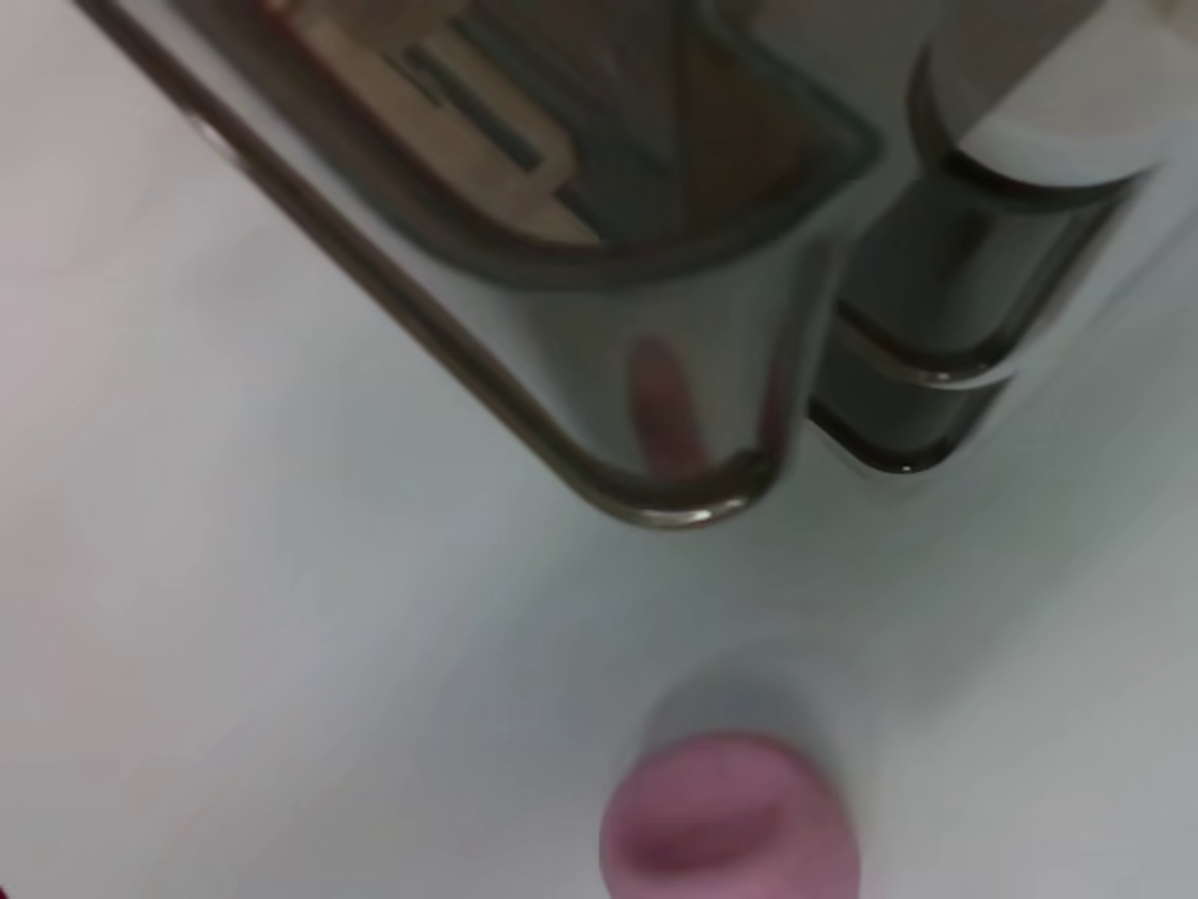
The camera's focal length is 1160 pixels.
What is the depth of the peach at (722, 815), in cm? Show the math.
Actual size ≈ 6.6 cm
Edge pixels: (605, 815), (848, 815)
Size in the image = 848 - 605 = 243 px
Distance = focal length * actual size / size in the image = 1160 * 6.6 / 243 = 31.5 cm
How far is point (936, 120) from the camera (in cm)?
15.4
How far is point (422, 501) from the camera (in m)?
0.352
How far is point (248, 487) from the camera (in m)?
0.357
